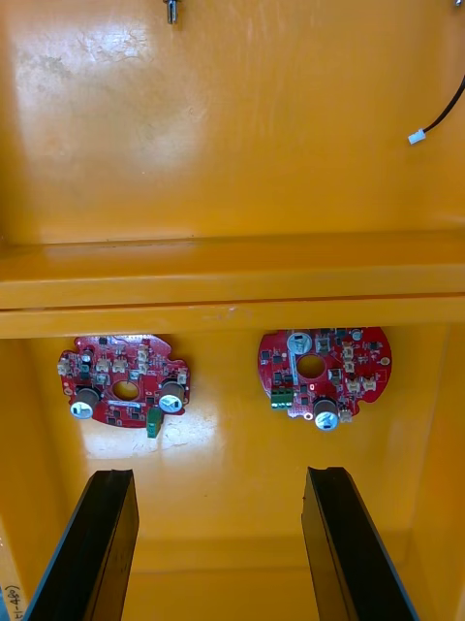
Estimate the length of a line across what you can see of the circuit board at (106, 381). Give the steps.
True size: about 9.1 cm
Opposite edges: (62, 383), (189, 379)
Apparent size = sqrt((189 - 62)^2 + (383 - 379)^2) = 127 px
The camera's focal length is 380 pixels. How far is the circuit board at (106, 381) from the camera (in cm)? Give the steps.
Depth = focal length * true size / apparent size = 380 * 9.1 / 127 = 27.2 cm
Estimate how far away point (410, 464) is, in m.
0.307
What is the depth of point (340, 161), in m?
0.229
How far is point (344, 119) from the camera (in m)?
0.221
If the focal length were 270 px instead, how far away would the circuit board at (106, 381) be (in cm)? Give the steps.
Depth = focal length * true size / apparent size = 270 * 9.1 / 127 = 19.3 cm
